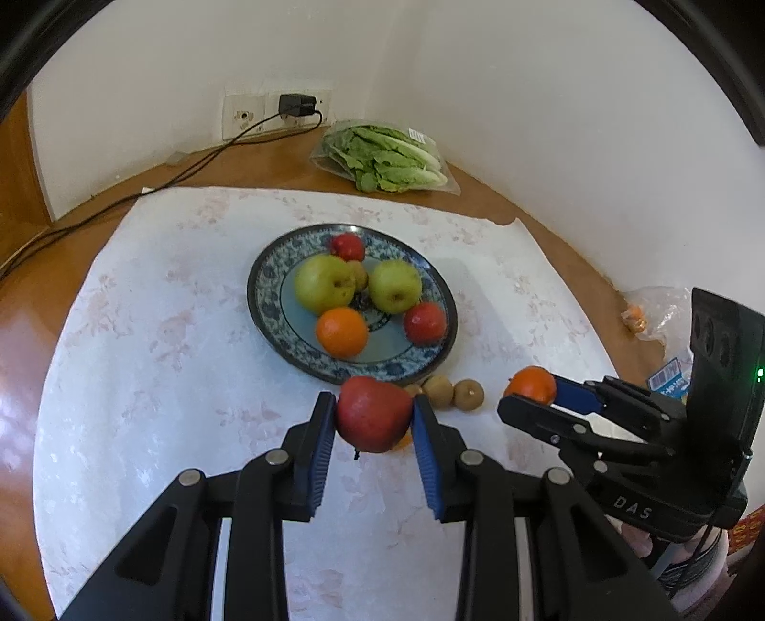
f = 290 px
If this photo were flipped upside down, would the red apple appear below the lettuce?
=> no
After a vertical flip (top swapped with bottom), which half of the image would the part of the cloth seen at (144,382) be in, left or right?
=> left
